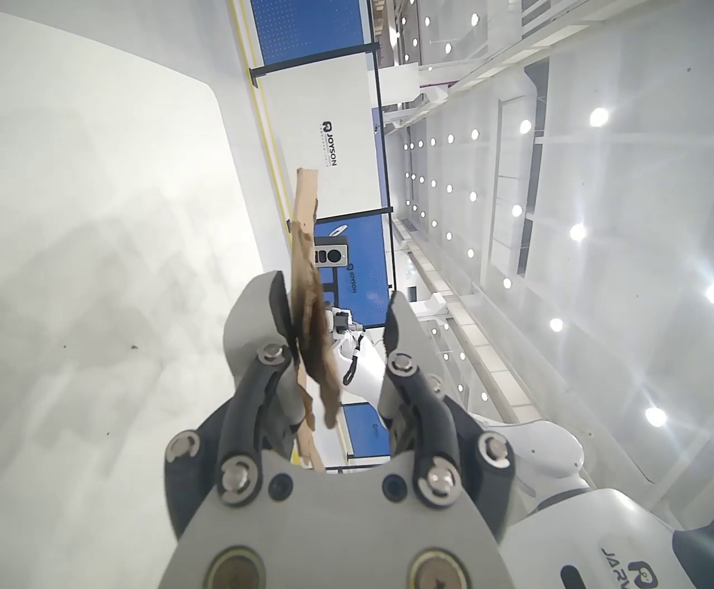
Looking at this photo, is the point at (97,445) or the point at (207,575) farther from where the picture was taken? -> The point at (97,445).
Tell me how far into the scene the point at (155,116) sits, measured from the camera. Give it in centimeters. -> 29.1 centimeters.
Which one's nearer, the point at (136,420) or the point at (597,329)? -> The point at (136,420).
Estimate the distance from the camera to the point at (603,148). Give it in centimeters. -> 332.6 centimeters.
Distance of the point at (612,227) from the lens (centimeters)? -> 338.8 centimeters.
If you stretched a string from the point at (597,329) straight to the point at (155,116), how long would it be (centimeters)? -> 534.6 centimeters.
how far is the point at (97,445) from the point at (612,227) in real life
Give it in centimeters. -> 514.5 centimeters.
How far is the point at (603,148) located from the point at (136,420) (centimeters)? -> 532.3 centimeters.
